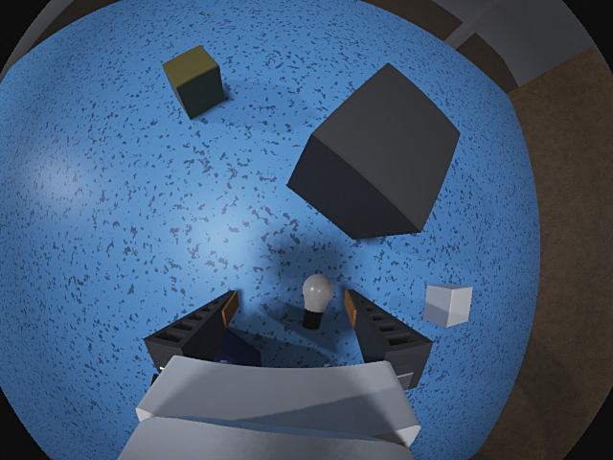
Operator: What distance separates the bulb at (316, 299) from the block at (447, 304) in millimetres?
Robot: 121 millimetres
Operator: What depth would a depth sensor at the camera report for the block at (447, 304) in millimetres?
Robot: 153 millimetres
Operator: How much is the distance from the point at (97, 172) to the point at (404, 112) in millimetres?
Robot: 247 millimetres
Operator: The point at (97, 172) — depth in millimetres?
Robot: 124 millimetres
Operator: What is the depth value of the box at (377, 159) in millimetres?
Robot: 89 millimetres
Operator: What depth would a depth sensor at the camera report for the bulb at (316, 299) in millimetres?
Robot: 138 millimetres
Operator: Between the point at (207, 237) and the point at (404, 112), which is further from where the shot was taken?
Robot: the point at (207, 237)
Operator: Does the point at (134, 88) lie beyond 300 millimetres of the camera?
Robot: nope
